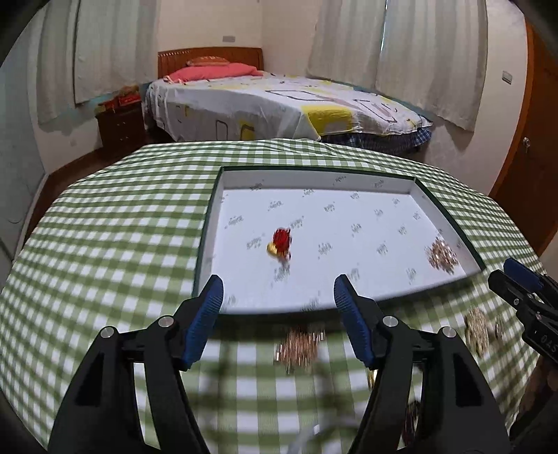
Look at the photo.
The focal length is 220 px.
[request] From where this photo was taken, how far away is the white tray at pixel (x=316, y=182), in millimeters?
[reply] The camera is 313 mm from the white tray at pixel (x=316, y=182).
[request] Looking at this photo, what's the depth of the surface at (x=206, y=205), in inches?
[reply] It's about 11 in away.
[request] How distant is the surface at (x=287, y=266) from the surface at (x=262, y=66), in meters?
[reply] About 3.00 m apart.
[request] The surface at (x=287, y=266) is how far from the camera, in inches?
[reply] Looks like 8 in.
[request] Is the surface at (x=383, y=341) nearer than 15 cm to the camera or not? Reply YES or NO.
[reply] YES.
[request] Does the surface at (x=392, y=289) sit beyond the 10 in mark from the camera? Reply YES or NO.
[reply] NO.
